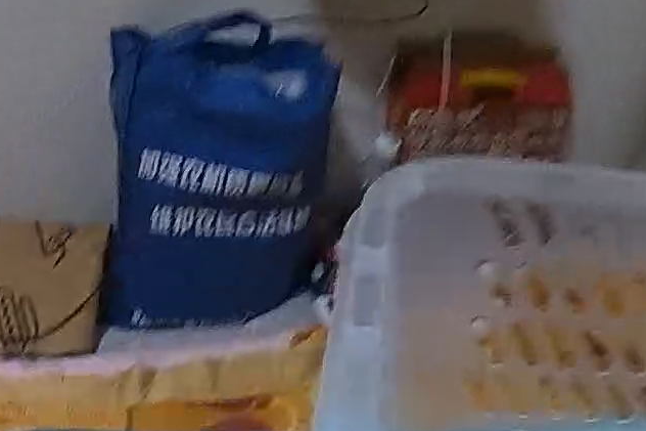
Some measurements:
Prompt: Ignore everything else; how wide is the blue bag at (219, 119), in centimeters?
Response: Best guess: 24.3cm.

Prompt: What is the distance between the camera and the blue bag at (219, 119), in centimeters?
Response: 82.8cm from the camera.

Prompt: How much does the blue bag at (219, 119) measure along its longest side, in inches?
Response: It comes to about 15.0in.

